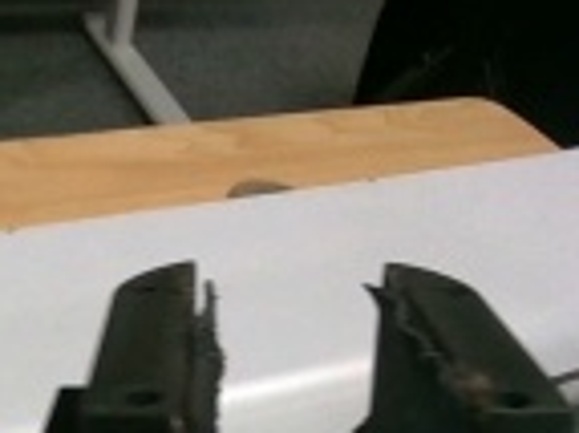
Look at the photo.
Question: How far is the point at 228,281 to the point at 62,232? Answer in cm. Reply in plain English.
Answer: 7.5 cm

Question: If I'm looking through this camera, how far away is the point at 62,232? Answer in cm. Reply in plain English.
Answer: The point at 62,232 sits about 37.6 cm away.

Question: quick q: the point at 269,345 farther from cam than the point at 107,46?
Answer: Nope.

